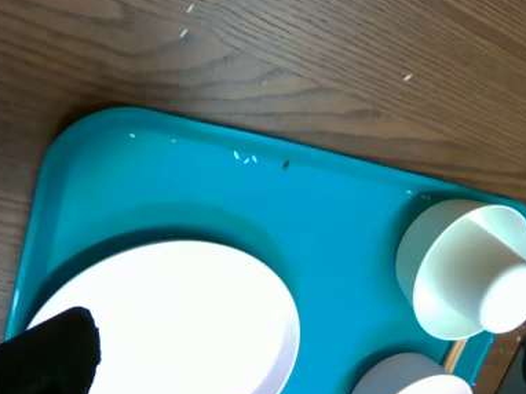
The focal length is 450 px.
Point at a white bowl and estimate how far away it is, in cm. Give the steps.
Pixel: (408, 390)
Edge pixels: (355, 386), (468, 386)
Span in the image = 468 - 355 = 113 px
Actual span ≈ 9.9 cm
Distance = focal length × actual span / span in the image = 450 × 9.9 / 113 = 39.4 cm
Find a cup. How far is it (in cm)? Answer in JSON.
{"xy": [468, 277], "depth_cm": 31.8}
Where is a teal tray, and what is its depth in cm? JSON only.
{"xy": [153, 177], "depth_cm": 27.8}
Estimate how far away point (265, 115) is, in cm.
29.7
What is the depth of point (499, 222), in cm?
34.6
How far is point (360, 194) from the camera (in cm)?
34.4
